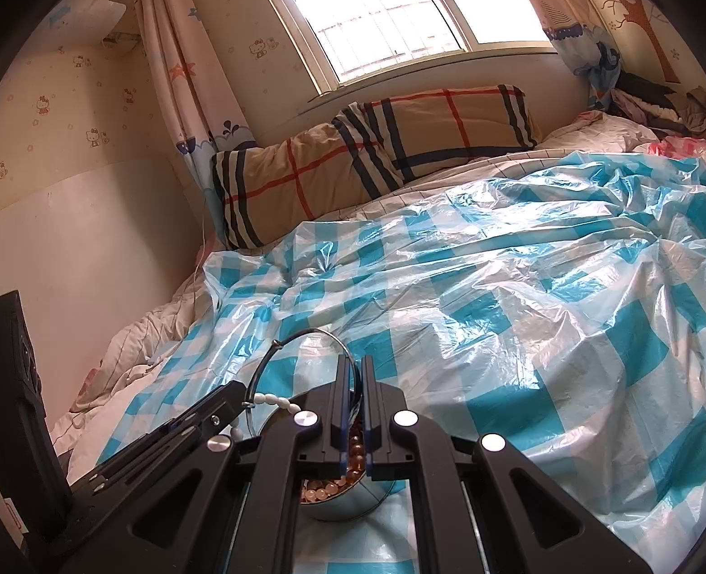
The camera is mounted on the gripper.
Operator: From where the camera stands, is the tin at (350,505) or point (334,160) closer?
Robot: The tin at (350,505) is in front.
Operator: From the camera's point of view, is point (576,361) more than 6 cm away?
Robot: Yes.
Operator: what is distance of point (350,151) to the camera
Roughly is fine.
Robot: It's roughly 81 cm from the lens.
Operator: Which one is closer to the lens, point (286,371) or point (152,336), in this image?
Robot: Point (286,371), I think.
Operator: Depth to point (474,485), please. Roughly is fine.
Robot: It's 5 cm away.
Operator: I'd like the distance from the camera to point (169,385). Roughly is fine.
Robot: It's about 36 cm away.
Operator: In the actual world, point (576,361) is how far from the tin at (350,505)? Roughly is fine.
Robot: About 17 cm, straight-line.
